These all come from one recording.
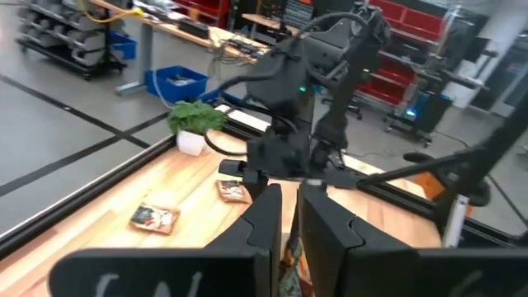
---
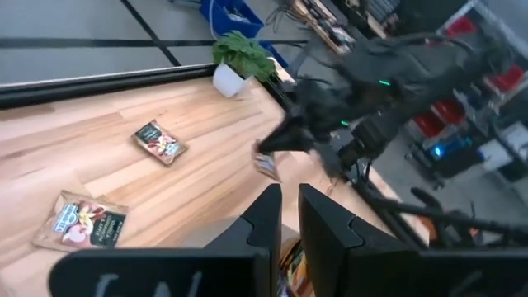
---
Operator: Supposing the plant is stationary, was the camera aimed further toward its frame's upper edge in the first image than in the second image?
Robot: yes
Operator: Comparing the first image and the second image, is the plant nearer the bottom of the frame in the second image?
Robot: no
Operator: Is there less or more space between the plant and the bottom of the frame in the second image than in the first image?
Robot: more
